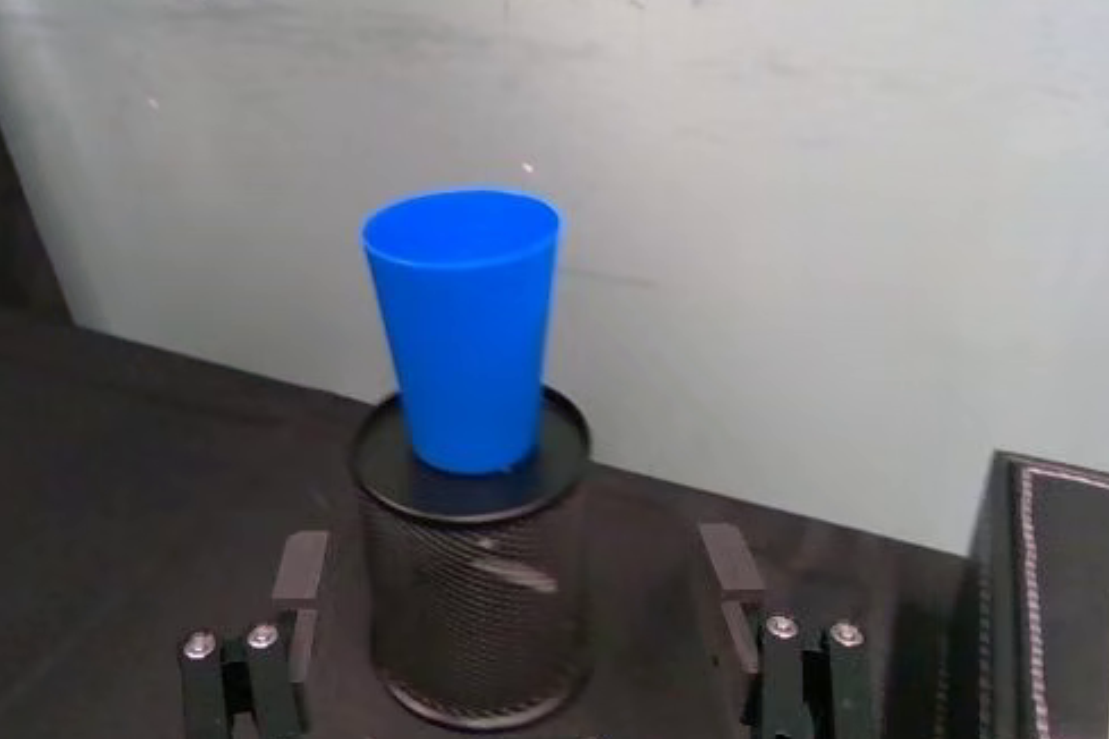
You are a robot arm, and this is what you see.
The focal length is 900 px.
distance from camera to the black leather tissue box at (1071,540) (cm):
25.4
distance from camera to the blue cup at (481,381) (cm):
27.6
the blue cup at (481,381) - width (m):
0.049
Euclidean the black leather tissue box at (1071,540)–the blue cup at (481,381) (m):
0.175
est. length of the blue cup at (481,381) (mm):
95
